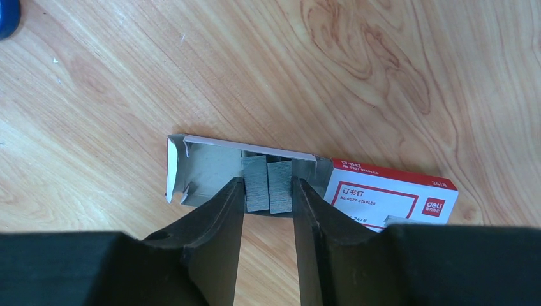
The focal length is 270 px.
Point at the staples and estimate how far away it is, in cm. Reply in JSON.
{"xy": [280, 187], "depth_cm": 14.7}
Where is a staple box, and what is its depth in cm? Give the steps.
Position in the image: (389, 198)
Opposite edges: (326, 190), (451, 212)
Span in pixels = sqrt((451 - 326)^2 + (212 - 190)^2) = 127 px
Physical span ≈ 6.8 cm
Distance = focal length * physical span / span in pixels = 270 * 6.8 / 127 = 14.5 cm
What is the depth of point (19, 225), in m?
0.17
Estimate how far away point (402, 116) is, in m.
0.14
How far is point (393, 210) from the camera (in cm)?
13.9
